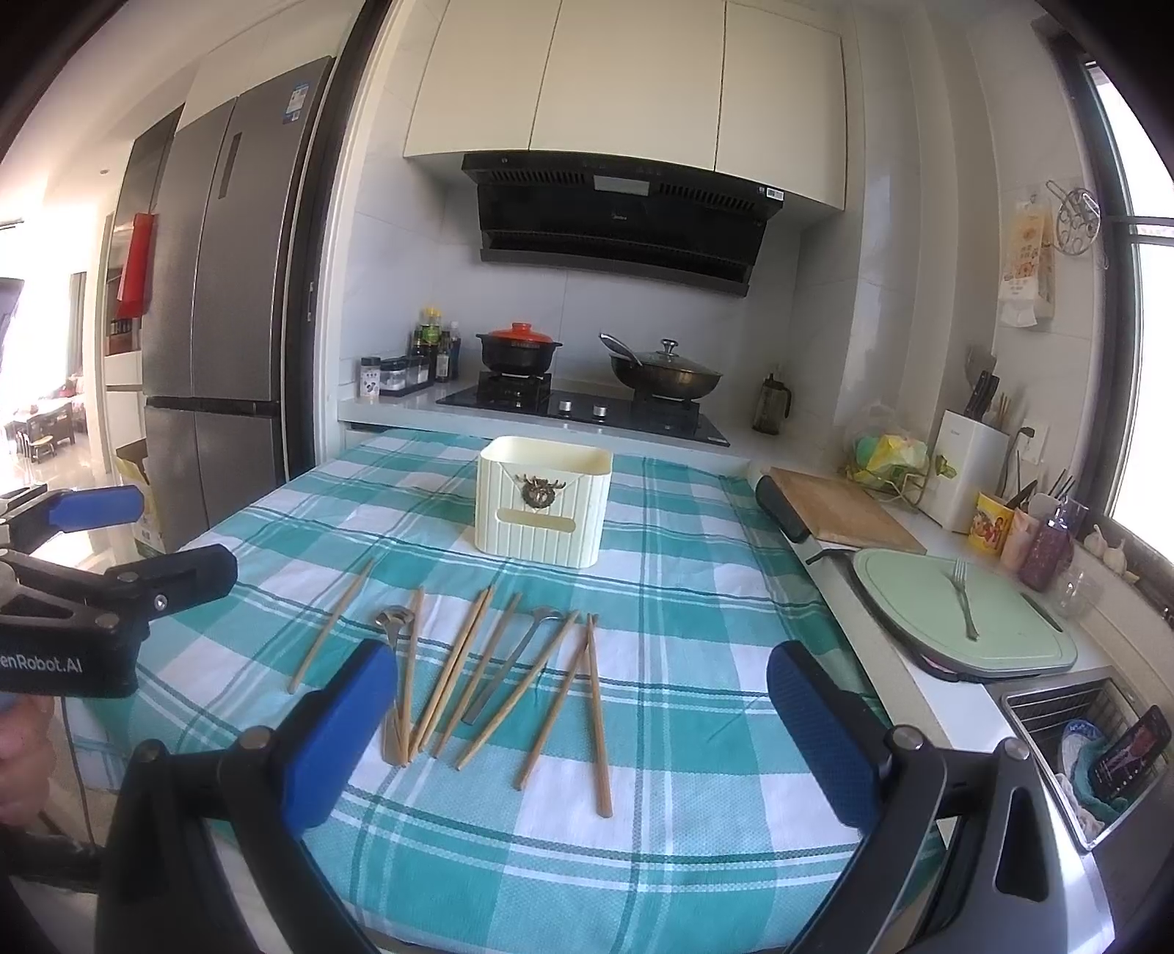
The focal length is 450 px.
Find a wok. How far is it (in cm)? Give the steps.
Location: (662, 372)
Edges: (610, 359), (721, 376)
Span in pixels = sqrt((721 - 610)**2 + (376 - 359)**2) = 112 px
Actual span ~ 30.1 cm
Distance = focal length * actual span / span in pixels = 450 * 30.1 / 112 = 120.9 cm
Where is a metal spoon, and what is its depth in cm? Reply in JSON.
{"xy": [544, 614], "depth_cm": 45.4}
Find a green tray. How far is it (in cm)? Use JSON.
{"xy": [910, 591], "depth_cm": 44.5}
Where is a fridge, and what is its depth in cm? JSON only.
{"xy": [221, 398], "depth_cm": 100.2}
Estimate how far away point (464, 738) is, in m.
0.303
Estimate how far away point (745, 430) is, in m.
1.330
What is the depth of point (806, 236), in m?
1.187
